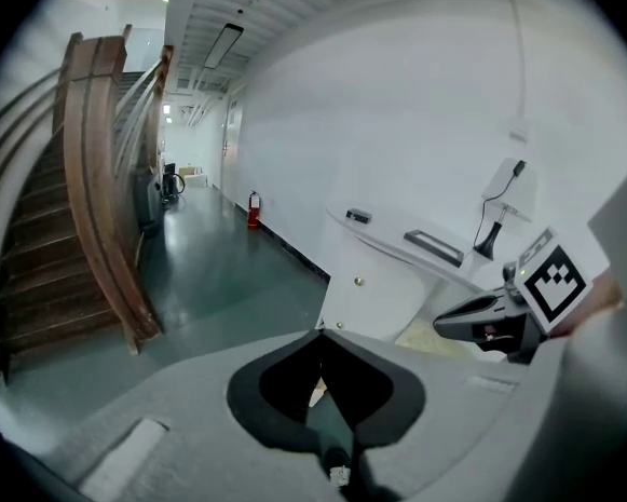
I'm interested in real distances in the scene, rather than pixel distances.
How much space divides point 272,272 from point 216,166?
11.478 ft

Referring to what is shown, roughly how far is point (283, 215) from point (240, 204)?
1.35 metres

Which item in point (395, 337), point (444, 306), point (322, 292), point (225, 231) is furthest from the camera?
point (225, 231)

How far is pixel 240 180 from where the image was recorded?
241.6cm

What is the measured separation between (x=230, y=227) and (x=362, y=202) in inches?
68.36

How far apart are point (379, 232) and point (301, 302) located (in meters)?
0.90

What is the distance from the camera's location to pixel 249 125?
194.1 centimetres

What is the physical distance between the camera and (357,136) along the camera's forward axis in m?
0.90

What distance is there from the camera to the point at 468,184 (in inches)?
21.01

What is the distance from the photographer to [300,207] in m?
1.44

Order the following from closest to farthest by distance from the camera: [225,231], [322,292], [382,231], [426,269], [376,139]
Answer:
[426,269], [382,231], [376,139], [322,292], [225,231]

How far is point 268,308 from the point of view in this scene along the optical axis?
1044 millimetres

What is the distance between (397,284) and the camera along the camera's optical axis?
0.42m

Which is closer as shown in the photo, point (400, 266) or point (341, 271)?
point (400, 266)

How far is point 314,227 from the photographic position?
136.1 centimetres

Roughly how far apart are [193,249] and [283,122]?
156.5 centimetres

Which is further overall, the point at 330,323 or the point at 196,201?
the point at 196,201

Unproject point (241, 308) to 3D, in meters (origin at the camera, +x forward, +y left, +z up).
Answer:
(0.999, 0.478, -0.375)

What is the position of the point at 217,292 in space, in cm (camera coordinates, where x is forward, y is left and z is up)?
(107.2, 69.3, -29.4)

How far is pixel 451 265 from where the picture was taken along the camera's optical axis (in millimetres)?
295

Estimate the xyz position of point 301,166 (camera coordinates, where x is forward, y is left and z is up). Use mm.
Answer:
(1333, 110, 738)

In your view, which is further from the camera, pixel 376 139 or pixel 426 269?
pixel 376 139

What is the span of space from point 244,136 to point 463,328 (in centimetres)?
296.5
